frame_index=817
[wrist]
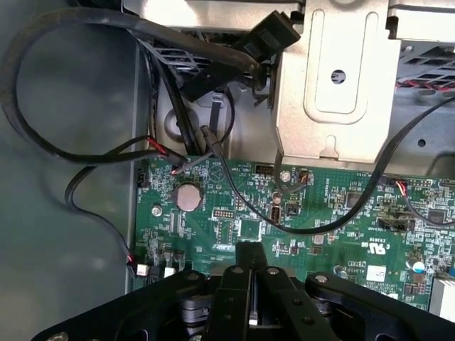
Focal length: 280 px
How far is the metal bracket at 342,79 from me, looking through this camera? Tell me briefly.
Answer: It's 12.1 centimetres away.
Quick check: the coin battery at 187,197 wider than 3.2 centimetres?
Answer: no
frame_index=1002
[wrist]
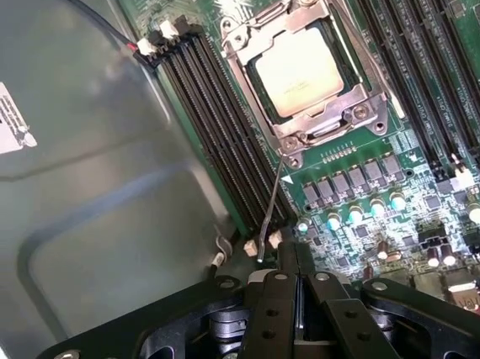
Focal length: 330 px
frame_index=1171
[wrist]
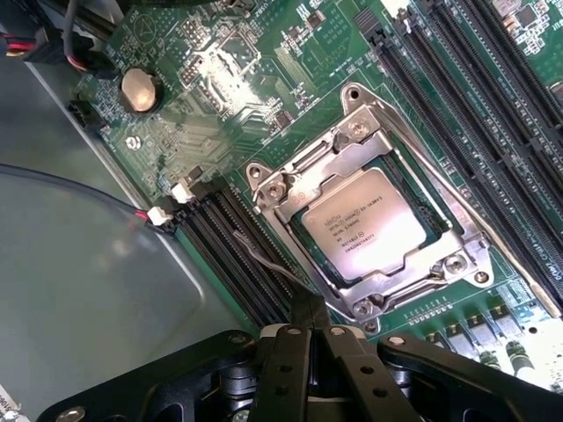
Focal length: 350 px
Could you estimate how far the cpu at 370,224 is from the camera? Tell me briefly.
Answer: I'd estimate 14.9 centimetres.
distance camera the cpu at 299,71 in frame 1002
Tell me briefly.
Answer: It's roughly 19.0 centimetres from the lens.
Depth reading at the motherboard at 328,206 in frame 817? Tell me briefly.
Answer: Approximately 20.7 centimetres.
